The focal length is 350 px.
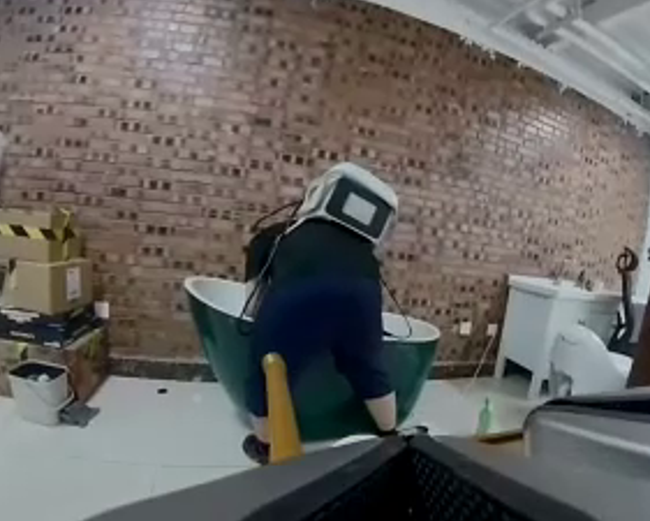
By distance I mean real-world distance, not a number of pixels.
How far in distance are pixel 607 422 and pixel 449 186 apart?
231.0cm

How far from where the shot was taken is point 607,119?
7.829 ft

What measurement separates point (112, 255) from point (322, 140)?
1357 mm

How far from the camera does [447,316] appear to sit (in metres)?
2.314

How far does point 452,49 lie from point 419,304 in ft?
5.832

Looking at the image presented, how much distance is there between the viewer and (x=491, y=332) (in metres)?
2.397

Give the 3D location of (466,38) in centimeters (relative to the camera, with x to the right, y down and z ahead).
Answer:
(92.5, -158.4, 207.7)

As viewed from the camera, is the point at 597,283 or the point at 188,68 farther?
the point at 597,283

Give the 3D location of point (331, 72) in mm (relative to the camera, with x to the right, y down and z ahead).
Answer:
(11, -1122, 1968)

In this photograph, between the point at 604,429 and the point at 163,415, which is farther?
the point at 163,415

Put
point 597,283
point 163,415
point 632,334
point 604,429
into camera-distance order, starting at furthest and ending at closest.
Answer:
point 597,283
point 632,334
point 163,415
point 604,429

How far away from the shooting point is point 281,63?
1913mm

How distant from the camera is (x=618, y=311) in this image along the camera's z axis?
201.0 cm

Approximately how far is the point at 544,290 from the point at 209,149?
7.382ft

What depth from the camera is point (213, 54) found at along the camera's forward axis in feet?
6.043

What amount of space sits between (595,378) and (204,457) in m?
1.967

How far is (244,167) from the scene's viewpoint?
1957mm

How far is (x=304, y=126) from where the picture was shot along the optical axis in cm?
198.4

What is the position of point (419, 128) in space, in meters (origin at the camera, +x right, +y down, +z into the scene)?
(0.587, -0.859, 2.108)

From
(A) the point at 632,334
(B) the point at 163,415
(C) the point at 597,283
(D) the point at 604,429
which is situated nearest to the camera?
(D) the point at 604,429

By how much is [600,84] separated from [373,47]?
2.042m

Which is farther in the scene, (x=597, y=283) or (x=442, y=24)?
(x=597, y=283)

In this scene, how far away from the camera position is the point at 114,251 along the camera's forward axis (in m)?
1.880
